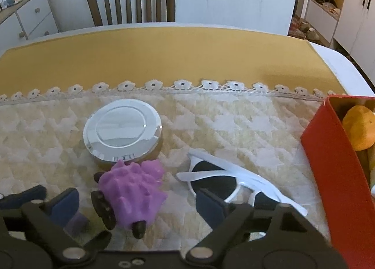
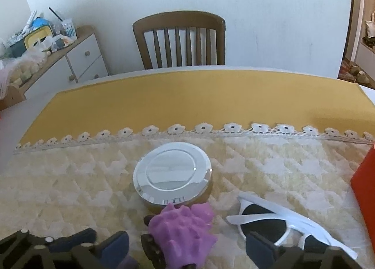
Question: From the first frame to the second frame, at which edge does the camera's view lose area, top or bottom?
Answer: bottom

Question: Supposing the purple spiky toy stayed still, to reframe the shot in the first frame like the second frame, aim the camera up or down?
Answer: up

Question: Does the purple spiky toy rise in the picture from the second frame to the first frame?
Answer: yes

